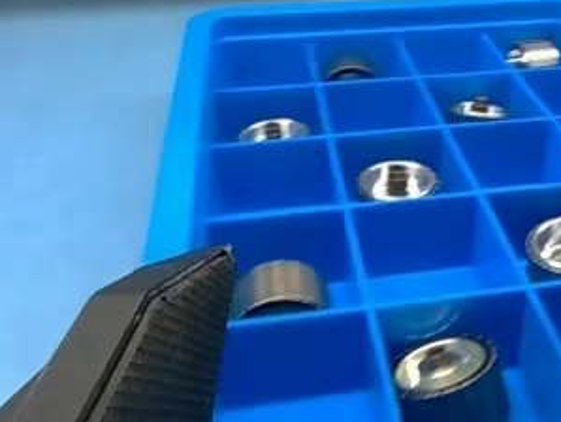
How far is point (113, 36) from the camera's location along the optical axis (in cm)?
48.8

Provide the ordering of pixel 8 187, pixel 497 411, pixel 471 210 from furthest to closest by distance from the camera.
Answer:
pixel 8 187 → pixel 471 210 → pixel 497 411

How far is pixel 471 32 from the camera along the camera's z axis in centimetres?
35.3

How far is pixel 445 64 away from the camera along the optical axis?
0.356 meters

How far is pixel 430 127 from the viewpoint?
27.5cm

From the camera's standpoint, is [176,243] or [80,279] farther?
[80,279]

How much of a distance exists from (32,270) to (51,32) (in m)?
0.246

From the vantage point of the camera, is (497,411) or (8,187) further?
(8,187)

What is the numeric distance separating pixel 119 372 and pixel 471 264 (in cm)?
19.8

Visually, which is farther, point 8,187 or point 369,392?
point 8,187

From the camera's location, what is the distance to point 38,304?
27.8cm

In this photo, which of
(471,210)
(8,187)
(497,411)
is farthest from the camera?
(8,187)

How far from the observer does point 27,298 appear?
281 mm

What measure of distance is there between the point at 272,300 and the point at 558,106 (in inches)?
6.71

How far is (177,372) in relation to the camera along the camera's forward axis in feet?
0.283

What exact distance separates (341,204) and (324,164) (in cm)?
2.9

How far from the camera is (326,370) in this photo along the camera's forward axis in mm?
216

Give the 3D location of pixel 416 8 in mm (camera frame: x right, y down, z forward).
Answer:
(66, -98, 351)

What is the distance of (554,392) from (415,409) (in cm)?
3.7

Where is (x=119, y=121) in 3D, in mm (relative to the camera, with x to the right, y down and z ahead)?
(-79, -45, 389)

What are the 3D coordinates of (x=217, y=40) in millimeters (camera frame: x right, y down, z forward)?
(-28, -78, 344)

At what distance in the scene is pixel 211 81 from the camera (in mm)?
321

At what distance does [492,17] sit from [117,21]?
0.262m
